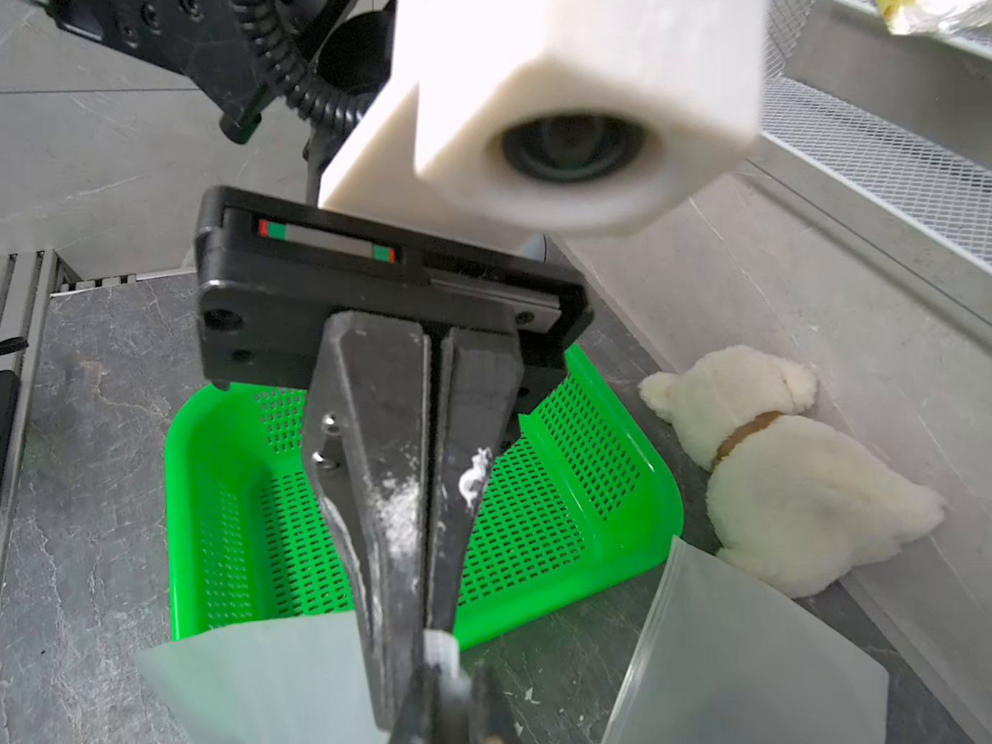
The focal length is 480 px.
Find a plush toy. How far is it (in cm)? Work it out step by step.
Location: (797, 465)
Edge pixels: (740, 344), (851, 570)
Size in pixels = sqrt((851 - 740)^2 + (570 - 344)^2) = 252 px
Real size ≈ 21.6 cm
Depth = focal length * real size / size in pixels = 480 * 21.6 / 252 = 41.1 cm
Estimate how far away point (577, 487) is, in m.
0.48
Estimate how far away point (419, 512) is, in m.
0.10
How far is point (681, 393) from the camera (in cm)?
52.1
